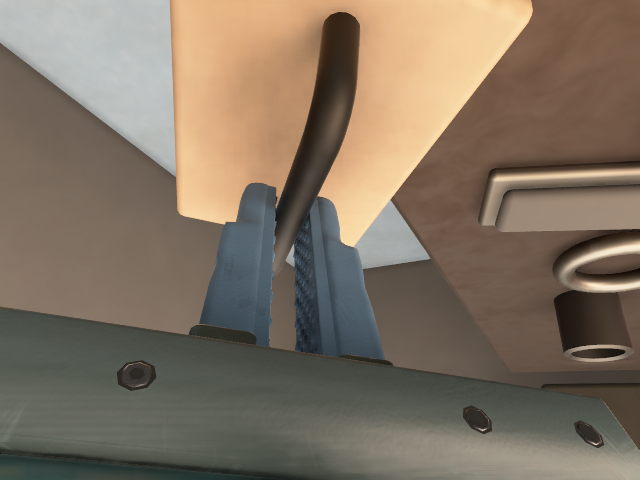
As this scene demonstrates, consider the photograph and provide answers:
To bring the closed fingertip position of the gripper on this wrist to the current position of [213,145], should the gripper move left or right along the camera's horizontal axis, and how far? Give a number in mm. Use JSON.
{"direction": "left", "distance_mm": 27}

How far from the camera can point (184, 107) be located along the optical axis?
141 mm

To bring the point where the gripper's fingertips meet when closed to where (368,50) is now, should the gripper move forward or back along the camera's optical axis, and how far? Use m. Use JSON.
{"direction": "back", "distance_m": 0.036}

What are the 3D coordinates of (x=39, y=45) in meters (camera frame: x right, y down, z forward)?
(-0.883, -0.612, 1.340)

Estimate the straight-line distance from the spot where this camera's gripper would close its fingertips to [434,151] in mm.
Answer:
358

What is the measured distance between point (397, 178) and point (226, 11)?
8.5 cm

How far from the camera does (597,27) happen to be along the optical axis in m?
0.331

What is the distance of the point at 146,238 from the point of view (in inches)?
67.29

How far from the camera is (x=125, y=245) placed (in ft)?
5.310

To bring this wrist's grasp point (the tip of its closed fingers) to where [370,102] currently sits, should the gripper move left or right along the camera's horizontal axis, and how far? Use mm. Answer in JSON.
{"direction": "right", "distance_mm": 28}

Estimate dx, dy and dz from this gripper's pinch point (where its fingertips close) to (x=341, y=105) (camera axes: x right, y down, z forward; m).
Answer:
(0.017, -0.022, -0.054)

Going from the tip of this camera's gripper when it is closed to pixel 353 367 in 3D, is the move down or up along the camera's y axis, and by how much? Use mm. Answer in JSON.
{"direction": "down", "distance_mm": 29}

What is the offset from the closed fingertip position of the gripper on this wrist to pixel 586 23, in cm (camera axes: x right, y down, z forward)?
(21.8, -15.8, 17.7)

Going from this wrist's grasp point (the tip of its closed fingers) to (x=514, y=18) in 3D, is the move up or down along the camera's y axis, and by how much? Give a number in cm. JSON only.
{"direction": "up", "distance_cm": 4.6}

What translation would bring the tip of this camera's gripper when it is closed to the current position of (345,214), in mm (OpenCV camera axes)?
(24, -2, 38)

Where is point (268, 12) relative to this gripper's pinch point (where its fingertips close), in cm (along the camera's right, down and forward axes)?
(-0.1, -4.9, -4.3)

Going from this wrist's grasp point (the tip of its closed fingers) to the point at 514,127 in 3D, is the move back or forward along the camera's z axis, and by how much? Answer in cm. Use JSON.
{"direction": "forward", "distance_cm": 27.7}

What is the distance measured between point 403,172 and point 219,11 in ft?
0.275

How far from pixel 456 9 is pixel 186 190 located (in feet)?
0.414

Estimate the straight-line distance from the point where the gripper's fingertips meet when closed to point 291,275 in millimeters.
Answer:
2474
